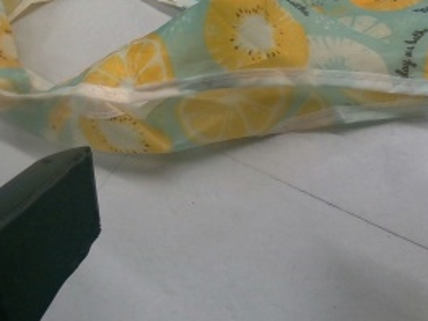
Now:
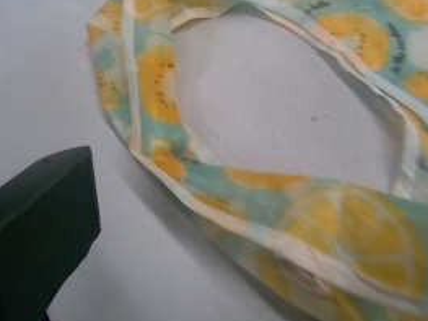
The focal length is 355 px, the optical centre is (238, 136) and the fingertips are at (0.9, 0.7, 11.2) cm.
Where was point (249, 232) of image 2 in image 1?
[56, 93]
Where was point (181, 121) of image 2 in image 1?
[23, 68]
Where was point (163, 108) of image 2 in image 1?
[3, 60]
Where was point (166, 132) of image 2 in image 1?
[5, 74]
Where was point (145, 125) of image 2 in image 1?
out of view
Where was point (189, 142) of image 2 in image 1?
[32, 81]
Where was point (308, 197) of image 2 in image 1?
[102, 60]
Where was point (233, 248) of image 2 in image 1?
[67, 132]
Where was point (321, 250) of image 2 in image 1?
[111, 86]
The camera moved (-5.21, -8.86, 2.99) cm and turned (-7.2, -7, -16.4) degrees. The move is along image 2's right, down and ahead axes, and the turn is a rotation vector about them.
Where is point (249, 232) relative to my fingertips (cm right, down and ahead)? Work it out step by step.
Same point in image 1: (56, 93)
Lens distortion: small
Corrected for the turn = (56, 93) rotated by (7.2, 7, 16.4) degrees = (128, 8)
Parallax in y = 8 - 232 = -224 px
Pixels from centre = 8 - 136 = -128 px
Depth = (focal length * move down - pixels from centre * move ahead) / parallax = (355 * (-8.86) - (-128) * 2.99) / (-224) = (-3145.3 - (-382.72)) / (-224) = -2762.58 / (-224) = 12.3 cm
Right of the camera = (x - centre x) * depth / focal length = (249 - 238) * 12.3 / 355 = 0.4 cm
Down from the camera = (y - centre y) * depth / focal length = (232 - 136) * 12.3 / 355 = 3.3 cm
Offset = (right, down, depth) - fingertips = (0.4, 3.3, 12.3) - (0.9, 0.7, 11.2) = (-0.5, 2.6, 1.1) cm
If I closed now, would that point be between the fingertips? no
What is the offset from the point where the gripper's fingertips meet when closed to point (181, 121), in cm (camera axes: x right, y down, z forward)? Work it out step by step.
Same point in image 1: (23, 68)
Lens distortion: small
Corrected for the turn = (23, 68) rotated by (7.2, 7, 16.4) degrees = (103, -25)
Parallax in y = -25 - 121 = -146 px
Pixels from centre = -25 - 136 = -161 px
Depth = (focal length * move down - pixels from centre * move ahead) / parallax = (355 * (-8.86) - (-161) * 2.99) / (-146) = (-3145.3 - (-481.39)) / (-146) = -2663.91 / (-146) = 18.2 cm
Right of the camera = (x - centre x) * depth / focal length = (181 - 238) * 18.2 / 355 = -2.9 cm
Down from the camera = (y - centre y) * depth / focal length = (121 - 136) * 18.2 / 355 = -0.8 cm
Offset = (right, down, depth) - fingertips = (-2.9, -0.8, 18.2) - (0.9, 0.7, 11.2) = (-3.8, -1.5, 7.0) cm
If I closed now, would that point be between the fingertips? no
